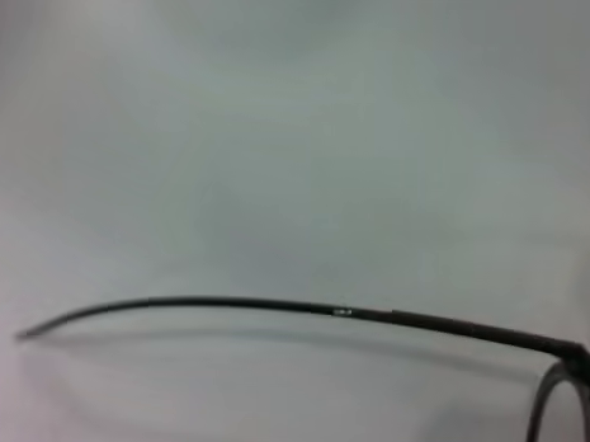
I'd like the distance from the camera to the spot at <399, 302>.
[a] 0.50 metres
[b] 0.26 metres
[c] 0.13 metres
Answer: b
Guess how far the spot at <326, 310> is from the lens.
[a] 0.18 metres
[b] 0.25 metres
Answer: b
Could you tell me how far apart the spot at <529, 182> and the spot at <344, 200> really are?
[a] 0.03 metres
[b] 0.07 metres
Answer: b
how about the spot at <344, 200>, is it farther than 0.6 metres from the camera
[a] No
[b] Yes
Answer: a
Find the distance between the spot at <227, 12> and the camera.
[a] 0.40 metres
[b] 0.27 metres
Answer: b
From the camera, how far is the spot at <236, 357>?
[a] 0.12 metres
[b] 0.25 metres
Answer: b
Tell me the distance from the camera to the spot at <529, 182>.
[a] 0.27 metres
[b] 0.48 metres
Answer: a
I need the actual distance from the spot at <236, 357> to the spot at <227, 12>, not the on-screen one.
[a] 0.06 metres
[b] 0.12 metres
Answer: b
